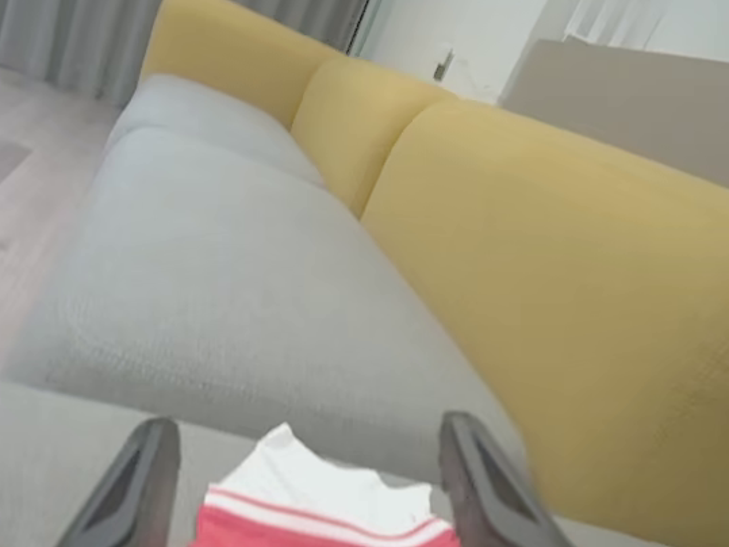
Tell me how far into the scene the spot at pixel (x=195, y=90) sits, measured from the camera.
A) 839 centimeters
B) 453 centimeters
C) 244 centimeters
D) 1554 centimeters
C)
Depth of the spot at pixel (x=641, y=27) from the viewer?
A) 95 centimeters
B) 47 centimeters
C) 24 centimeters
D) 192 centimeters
D)
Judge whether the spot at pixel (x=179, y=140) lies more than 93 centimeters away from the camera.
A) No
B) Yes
B)
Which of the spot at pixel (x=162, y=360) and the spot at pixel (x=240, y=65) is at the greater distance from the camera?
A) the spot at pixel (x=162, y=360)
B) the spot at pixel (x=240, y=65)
B)
